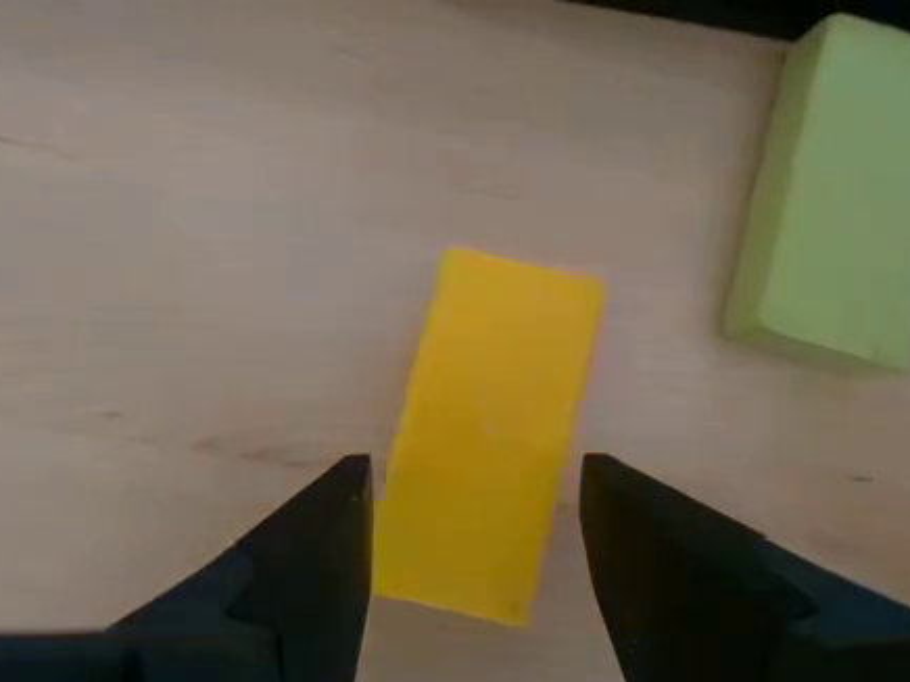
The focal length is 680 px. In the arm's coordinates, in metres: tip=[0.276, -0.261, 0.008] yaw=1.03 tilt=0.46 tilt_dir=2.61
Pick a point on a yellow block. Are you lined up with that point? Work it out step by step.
Yellow block: pixel (487, 426)
Where the gripper would land: (478, 490)
Error right in the image ≈ 0.002 m
Error up in the image ≈ 0.012 m
Image right, in the arm's axes = (cos(yaw), sin(yaw)) = (cos(1.03), sin(1.03)) = (0.515, 0.857)
Image up, in the arm's axes = (-sin(yaw), cos(yaw)) = (-0.857, 0.515)
Move = error right × image right + error up × image up = 0.002 × (0.515, 0.857) + 0.012 × (-0.857, 0.515) = (-0.009, 0.008) m
Goal = tip + move = (0.276, -0.261) + (-0.009, 0.008) = (0.267, -0.253) m
Length of the move = √((-0.009)² + 0.008²) = 0.012 m
Lined up (within 0.02 m)? 0.012 < 0.02, so yes
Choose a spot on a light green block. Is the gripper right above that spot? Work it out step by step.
Light green block: pixel (854, 188)
Where the gripper would land: (478, 490)
Error right in the image ≈ 0.072 m
Error up in the image ≈ 0.056 m
Image right, in the arm's axes = (cos(yaw), sin(yaw)) = (cos(1.03), sin(1.03)) = (0.515, 0.857)
Image up, in the arm's axes = (-sin(yaw), cos(yaw)) = (-0.857, 0.515)
Move = error right × image right + error up × image up = 0.072 × (0.515, 0.857) + 0.056 × (-0.857, 0.515) = (-0.011, 0.091) m
Goal = tip + move = (0.276, -0.261) + (-0.011, 0.091) = (0.265, -0.170) m
Length of the move = √((-0.011)² + 0.091²) = 0.092 m
Lined up (within 0.02 m)? 0.092 ≥ 0.02, so no
